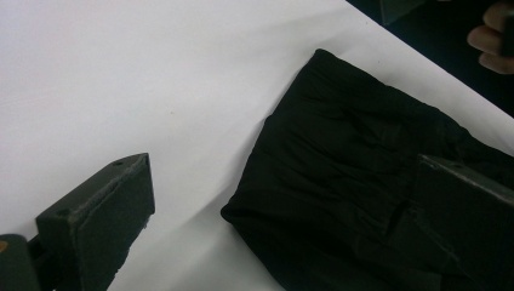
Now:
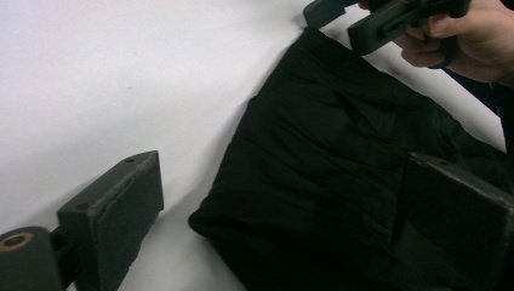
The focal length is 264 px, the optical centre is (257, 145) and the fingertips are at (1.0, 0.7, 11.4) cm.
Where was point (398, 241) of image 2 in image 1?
[392, 234]
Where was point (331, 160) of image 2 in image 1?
[335, 167]
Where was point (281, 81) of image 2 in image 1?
[293, 101]
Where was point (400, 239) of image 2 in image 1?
[394, 232]
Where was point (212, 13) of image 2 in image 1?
[234, 45]
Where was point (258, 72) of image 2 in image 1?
[275, 93]
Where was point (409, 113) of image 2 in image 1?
[414, 123]
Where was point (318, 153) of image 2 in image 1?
[326, 161]
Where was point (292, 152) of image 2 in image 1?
[303, 161]
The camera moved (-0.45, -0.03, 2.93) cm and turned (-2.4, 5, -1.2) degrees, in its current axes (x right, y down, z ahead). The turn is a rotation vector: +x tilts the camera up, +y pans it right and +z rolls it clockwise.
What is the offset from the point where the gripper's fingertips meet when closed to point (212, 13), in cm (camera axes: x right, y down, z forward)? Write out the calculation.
Same point in image 1: (234, 45)
Lens distortion: small
With the camera's turn undone = (234, 45) rotated by (2.4, -5, 1.2) degrees = (212, 30)
Disparity in y = 30 - 13 = 17 px
Pixels from centre = 30 - 145 = -115 px
Depth = (focal length · move down - pixels from centre · move ahead) / disparity = (264 · (-0.03) - (-115) · 2.93) / 17 = (-7.92 - (-336.95)) / 17 = 329.03 / 17 = 19.4 cm
Right of the camera = (x - centre x) · depth / focal length = (212 - 257) · 19.4 / 264 = -3.3 cm
Down from the camera = (y - centre y) · depth / focal length = (13 - 145) · 19.4 / 264 = -9.7 cm
From the fingertips = (right, down, depth) - fingertips = (-3.3, -9.7, 19.4) - (1.0, 0.7, 11.4) = (-4.3, -10.4, 8.0) cm
Between the fingers? no
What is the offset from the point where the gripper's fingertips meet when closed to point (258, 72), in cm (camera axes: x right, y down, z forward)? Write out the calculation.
Same point in image 1: (275, 93)
Lens distortion: small
With the camera's turn undone = (275, 93) rotated by (2.4, -5, 1.2) degrees = (253, 82)
Disparity in y = 82 - 72 = 10 px
Pixels from centre = 82 - 145 = -63 px
Depth = (focal length · move down - pixels from centre · move ahead) / disparity = (264 · (-0.03) - (-63) · 2.93) / 10 = (-7.92 - (-184.59)) / 10 = 176.67 / 10 = 17.7 cm
Right of the camera = (x - centre x) · depth / focal length = (258 - 257) · 17.7 / 264 = 0.1 cm
Down from the camera = (y - centre y) · depth / focal length = (72 - 145) · 17.7 / 264 = -4.9 cm
From the fingertips = (right, down, depth) - fingertips = (0.1, -4.9, 17.7) - (1.0, 0.7, 11.4) = (-0.9, -5.6, 6.3) cm
Between the fingers? no
